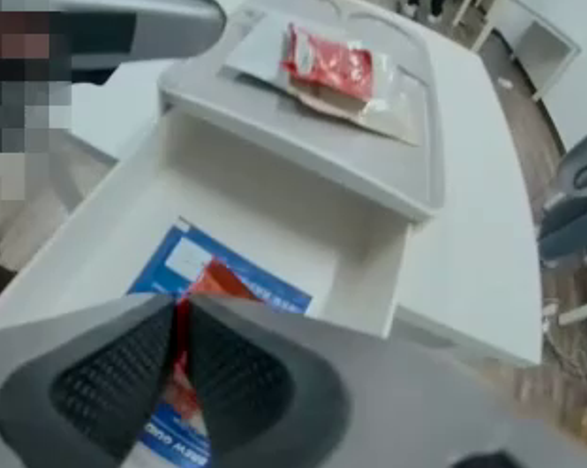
(1) How much extra depth does pixel 384,19 have over pixel 240,16 (inches)?
Solution: about 2.9 inches
(2) I want to know how far pixel 438,244 is from the camera. (in inches)
Solution: about 11.3 inches
(3) Camera-wise, pixel 117,99 or pixel 401,157, which is closer?
Solution: pixel 401,157
(4) what is distance between pixel 83,95 and pixel 117,99
(in inches)
Solution: about 1.5 inches
(5) I need to know: is pixel 363,244 over 13 inches from the camera? Return a boolean.
Solution: false
